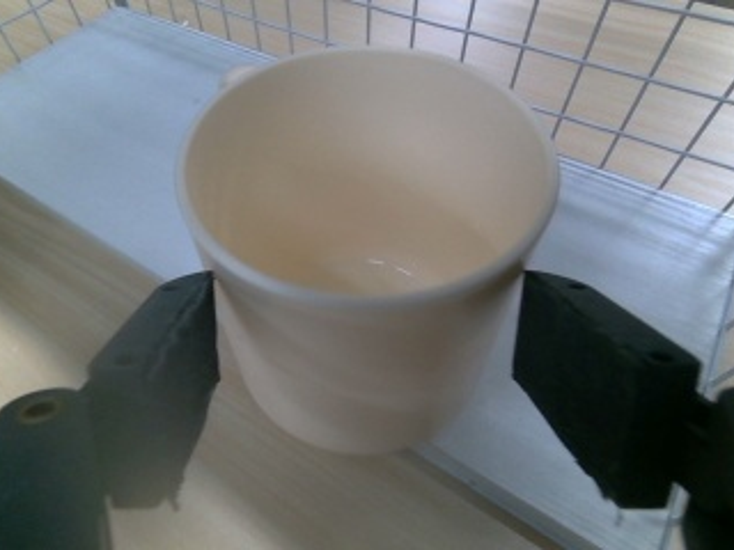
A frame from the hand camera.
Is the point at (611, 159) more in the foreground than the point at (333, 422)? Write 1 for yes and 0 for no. 0
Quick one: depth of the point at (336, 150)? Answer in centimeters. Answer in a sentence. In this image, the depth of the point at (336, 150) is roughly 16.2 cm.
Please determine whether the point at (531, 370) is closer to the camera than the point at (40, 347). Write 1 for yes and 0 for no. 1
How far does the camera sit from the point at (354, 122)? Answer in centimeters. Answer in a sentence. Relative to the camera, the point at (354, 122) sits at a depth of 15.4 cm.
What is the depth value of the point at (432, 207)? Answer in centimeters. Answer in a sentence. The camera's distance to the point at (432, 207) comes out to 16.9 cm.
